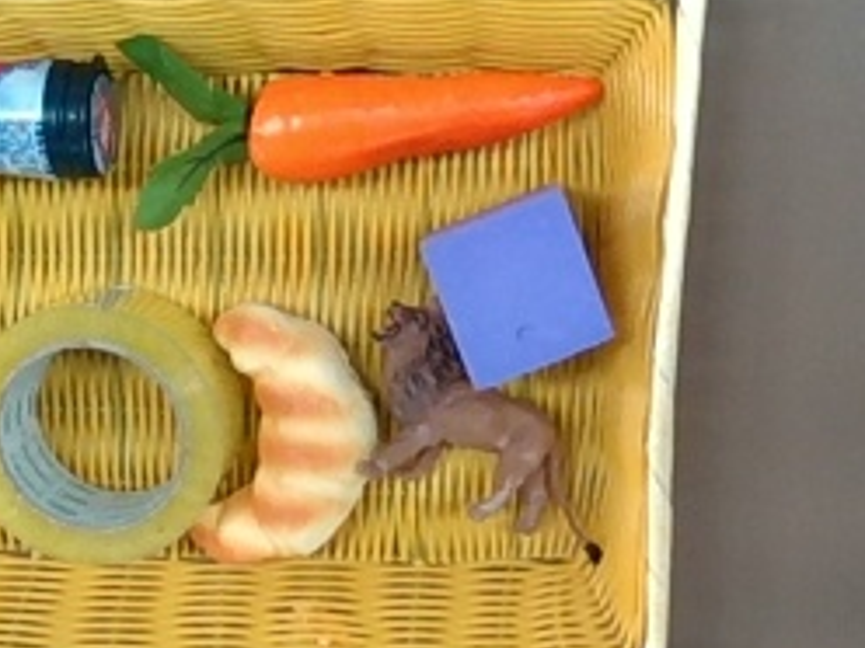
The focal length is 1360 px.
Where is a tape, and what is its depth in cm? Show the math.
Location: (78, 520)
Opposite edges: (45, 312), (162, 546)
Size in pixels = √((162 − 45)² + (546 − 312)²) = 262 px
True size ≈ 10.8 cm
Distance = focal length × true size ÷ size in pixels = 1360 × 10.8 ÷ 262 = 56.1 cm
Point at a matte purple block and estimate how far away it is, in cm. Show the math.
Location: (510, 273)
Opposite edges: (489, 213), (548, 365)
Size in pixels = √((548 − 489)² + (365 − 213)²) = 163 px
True size ≈ 6.3 cm
Distance = focal length × true size ÷ size in pixels = 1360 × 6.3 ÷ 163 = 52.6 cm
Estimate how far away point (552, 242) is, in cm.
52.1
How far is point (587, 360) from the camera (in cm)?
56.7
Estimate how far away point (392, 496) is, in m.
0.604
